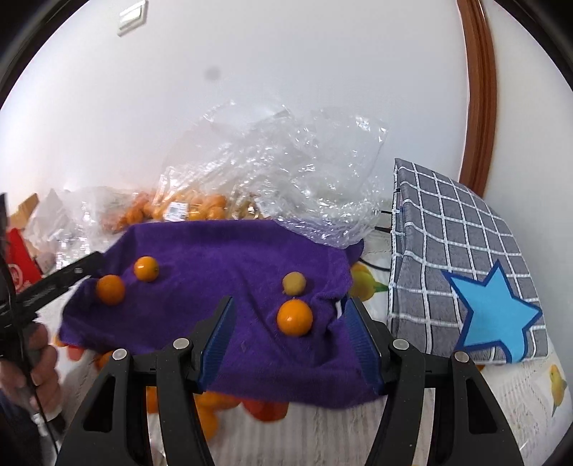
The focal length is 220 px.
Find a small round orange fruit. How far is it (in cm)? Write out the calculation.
Location: (295, 314)
Endpoints: (276, 317), (312, 317)
Span in the image = 312 - 276 = 36 px
Actual span ≈ 3.2 cm
Depth = focal length · actual span / span in the image = 220 · 3.2 / 36 = 19.6 cm
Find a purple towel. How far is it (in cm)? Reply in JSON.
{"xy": [207, 261], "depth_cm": 28.2}
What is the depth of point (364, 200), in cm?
27.4
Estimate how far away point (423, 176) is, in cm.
30.8
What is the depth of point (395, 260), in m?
0.239
